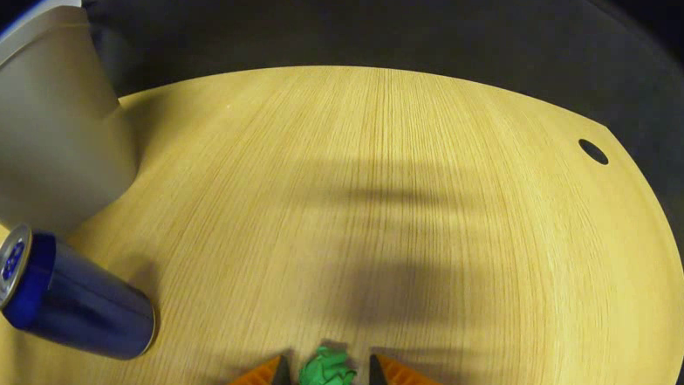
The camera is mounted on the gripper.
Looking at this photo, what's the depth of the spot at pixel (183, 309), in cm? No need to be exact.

Approximately 16 cm.

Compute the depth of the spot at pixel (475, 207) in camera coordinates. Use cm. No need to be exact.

It's 22 cm away.

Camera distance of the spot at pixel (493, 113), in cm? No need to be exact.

Roughly 33 cm.

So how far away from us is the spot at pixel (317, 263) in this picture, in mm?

Its depth is about 185 mm.

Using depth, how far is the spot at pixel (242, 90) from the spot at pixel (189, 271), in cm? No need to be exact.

Roughly 32 cm in a straight line.

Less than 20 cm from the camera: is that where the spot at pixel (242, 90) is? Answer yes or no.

No

